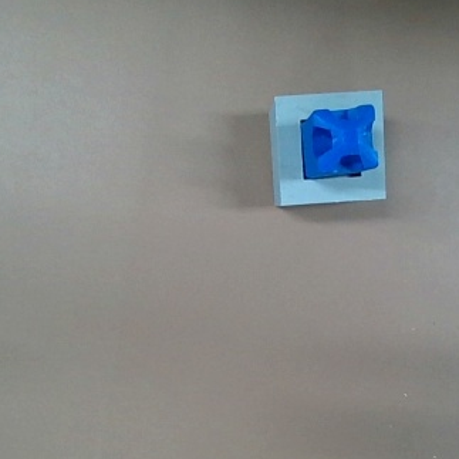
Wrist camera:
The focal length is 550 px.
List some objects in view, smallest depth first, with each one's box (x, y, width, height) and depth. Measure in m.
blue plastic block: [301, 105, 78, 74], 0.423 m
blue plastic block: [270, 91, 117, 115], 0.453 m

